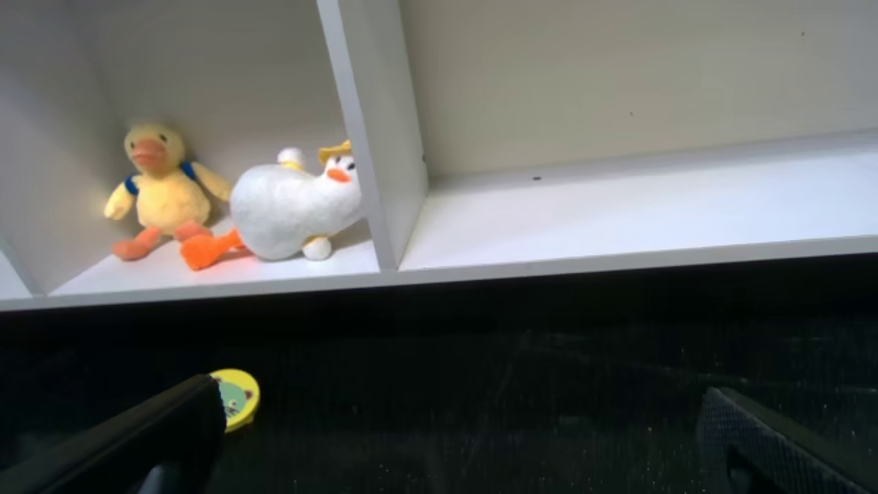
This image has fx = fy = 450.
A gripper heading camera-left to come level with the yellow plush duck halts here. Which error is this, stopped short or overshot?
stopped short
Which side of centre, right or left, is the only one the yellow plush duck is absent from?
right
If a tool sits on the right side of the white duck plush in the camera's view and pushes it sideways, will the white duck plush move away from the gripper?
yes
